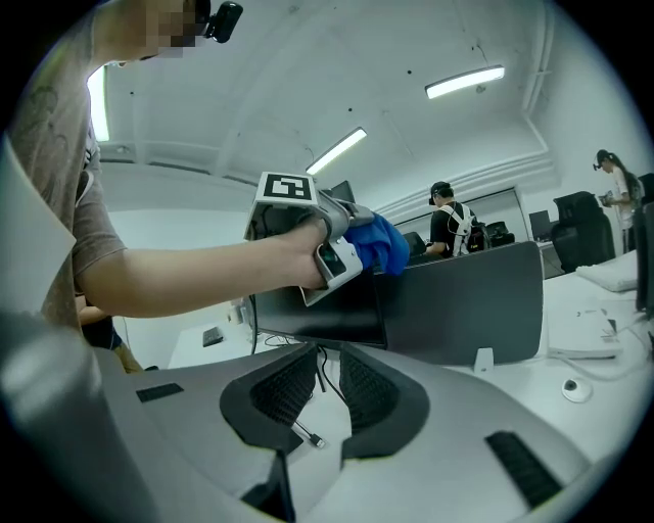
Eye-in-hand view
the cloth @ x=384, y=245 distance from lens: 0.24 metres
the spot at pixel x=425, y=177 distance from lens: 2.44 metres
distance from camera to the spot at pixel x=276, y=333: 0.51 metres
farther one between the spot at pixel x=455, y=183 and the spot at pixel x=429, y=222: the spot at pixel x=429, y=222
